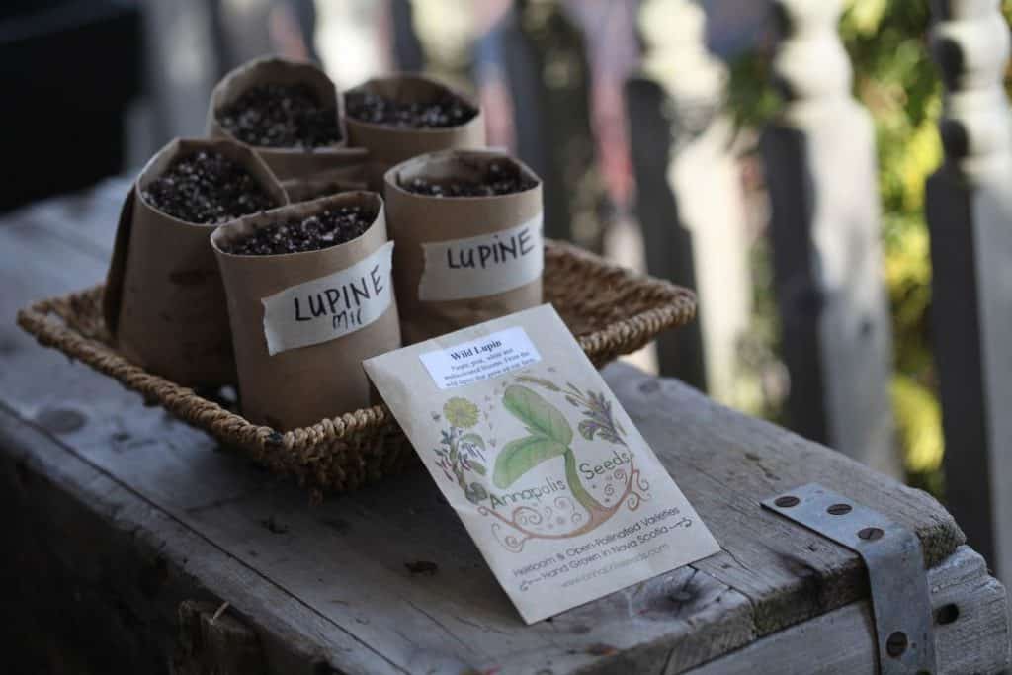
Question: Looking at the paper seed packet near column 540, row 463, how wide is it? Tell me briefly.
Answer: 8.7cm

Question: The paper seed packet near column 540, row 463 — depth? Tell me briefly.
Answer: That's 94.7cm.

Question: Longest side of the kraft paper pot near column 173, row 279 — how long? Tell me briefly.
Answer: Around 11.6cm, longest side.

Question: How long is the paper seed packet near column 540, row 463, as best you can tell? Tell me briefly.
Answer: Around 14.5cm, longest side.

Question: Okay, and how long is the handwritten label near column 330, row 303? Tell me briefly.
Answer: That's around 6.3cm.

